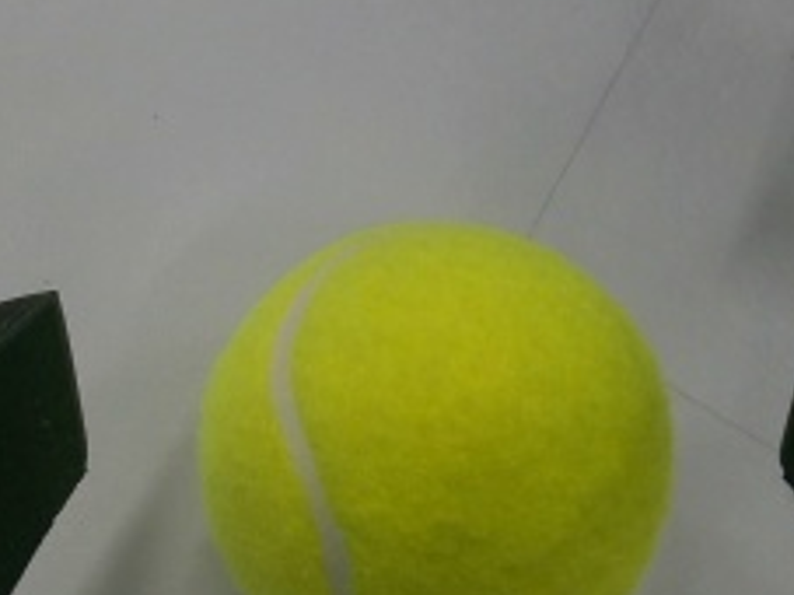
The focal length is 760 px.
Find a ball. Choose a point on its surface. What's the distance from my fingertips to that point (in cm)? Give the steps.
Where the fingertips would meet: at (418, 359), depth ≈ 10.8 cm
Ball: at (435, 456), depth ≈ 8.1 cm
Ahead = object depth - fingertip depth = 8.1 - 10.8 = -2.7 cm
Right of the fingertips ≈ 0.1 cm
Down from the fingertips ≈ 1.1 cm
Distance = √(ahead² + right² + down²) = √((-2.7)² + 0.1² + 1.1²) = 2.9 cm
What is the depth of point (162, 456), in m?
0.14
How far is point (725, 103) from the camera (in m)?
0.21
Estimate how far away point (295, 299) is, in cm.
9.5
